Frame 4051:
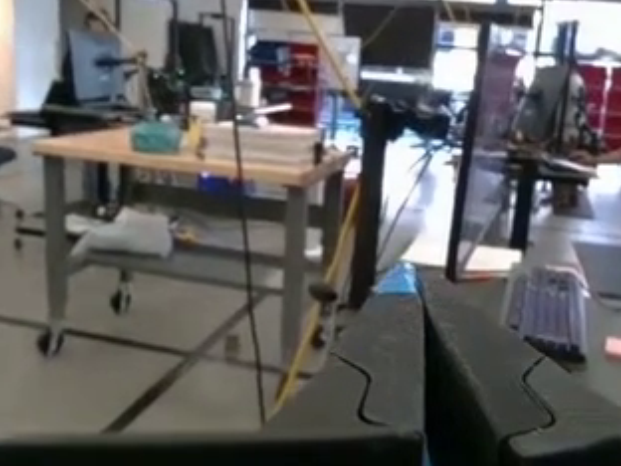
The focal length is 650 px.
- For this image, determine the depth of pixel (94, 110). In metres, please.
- Somewhere near 3.84 metres.
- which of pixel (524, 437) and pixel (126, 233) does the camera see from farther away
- Farther: pixel (126, 233)
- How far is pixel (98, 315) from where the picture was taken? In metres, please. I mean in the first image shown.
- The camera is 3.57 metres from pixel (98, 315).
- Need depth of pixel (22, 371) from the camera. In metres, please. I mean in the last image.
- Depth: 3.00 metres.
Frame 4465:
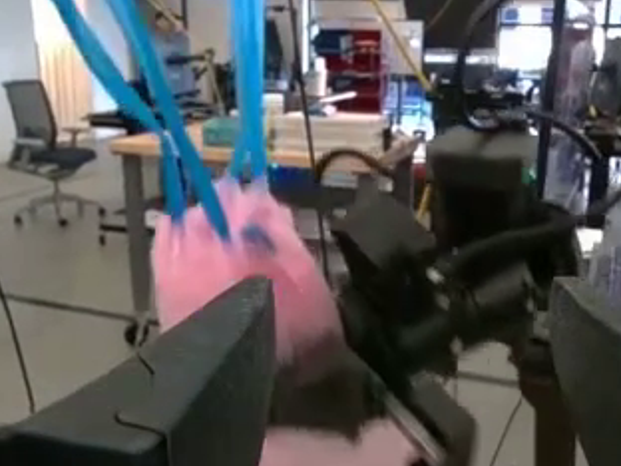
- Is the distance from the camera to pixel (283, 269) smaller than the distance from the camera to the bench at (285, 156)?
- Yep.
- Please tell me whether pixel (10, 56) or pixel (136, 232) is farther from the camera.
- Pixel (10, 56) is the more distant one.
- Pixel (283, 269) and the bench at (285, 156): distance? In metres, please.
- It's about 2.37 metres.
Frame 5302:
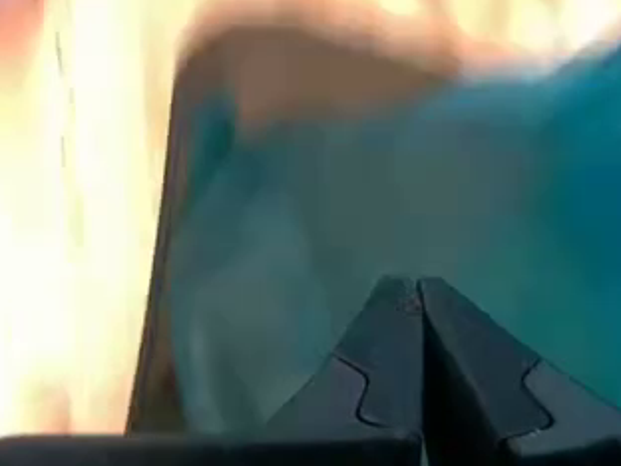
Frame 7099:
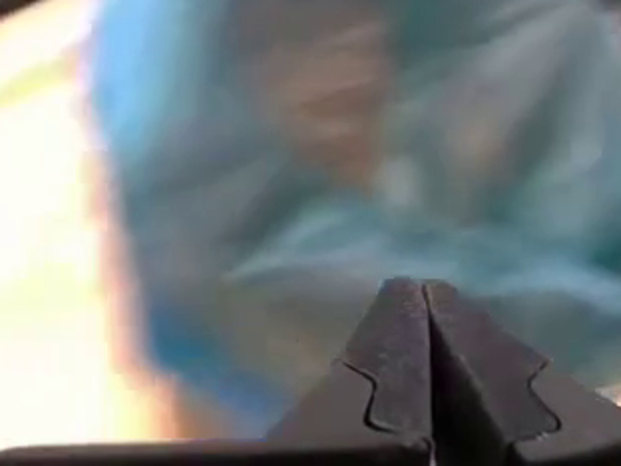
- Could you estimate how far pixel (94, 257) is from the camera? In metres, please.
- It's roughly 0.42 metres from the lens.
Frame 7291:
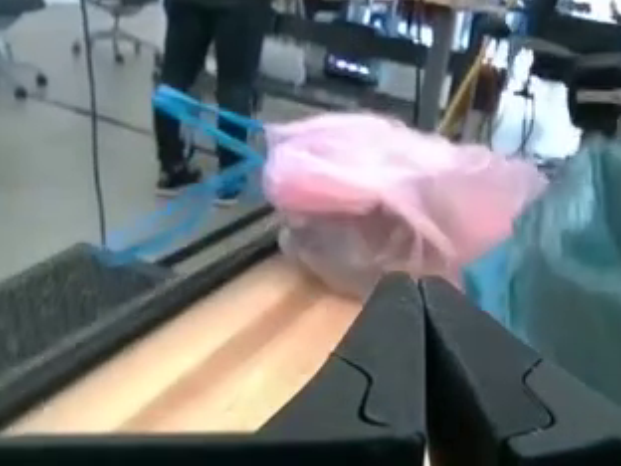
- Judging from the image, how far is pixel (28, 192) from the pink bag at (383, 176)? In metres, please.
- They're about 2.31 metres apart.
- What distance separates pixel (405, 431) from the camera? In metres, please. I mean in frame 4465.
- Looks like 0.32 metres.
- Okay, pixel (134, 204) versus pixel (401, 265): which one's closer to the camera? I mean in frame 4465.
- The closer one is pixel (401, 265).
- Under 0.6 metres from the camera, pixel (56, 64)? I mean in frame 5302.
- Yep.
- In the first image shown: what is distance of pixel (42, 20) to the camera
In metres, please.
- Pixel (42, 20) sits about 5.62 metres away.
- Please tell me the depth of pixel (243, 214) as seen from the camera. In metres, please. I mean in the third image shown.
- The camera is 0.37 metres from pixel (243, 214).
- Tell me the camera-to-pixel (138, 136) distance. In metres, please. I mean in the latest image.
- The depth is 3.25 metres.
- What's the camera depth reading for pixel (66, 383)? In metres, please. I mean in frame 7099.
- 0.37 metres, roughly.
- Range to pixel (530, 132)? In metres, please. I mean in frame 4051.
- 3.55 metres.
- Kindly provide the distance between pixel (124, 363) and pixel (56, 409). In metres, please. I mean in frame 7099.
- Best guess: 0.04 metres.
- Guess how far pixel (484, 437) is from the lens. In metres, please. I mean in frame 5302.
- Roughly 0.07 metres.
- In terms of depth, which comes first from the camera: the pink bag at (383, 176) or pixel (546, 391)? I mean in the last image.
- Pixel (546, 391) is in front.
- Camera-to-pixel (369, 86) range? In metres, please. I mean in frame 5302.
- About 0.42 metres.
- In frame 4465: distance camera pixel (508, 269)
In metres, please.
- The camera is 0.36 metres from pixel (508, 269).
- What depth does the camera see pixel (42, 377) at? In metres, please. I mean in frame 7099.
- Depth: 0.37 metres.
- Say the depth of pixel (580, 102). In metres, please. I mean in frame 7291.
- 0.59 metres, roughly.
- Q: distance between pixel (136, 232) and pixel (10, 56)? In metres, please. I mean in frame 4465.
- Roughly 3.16 metres.
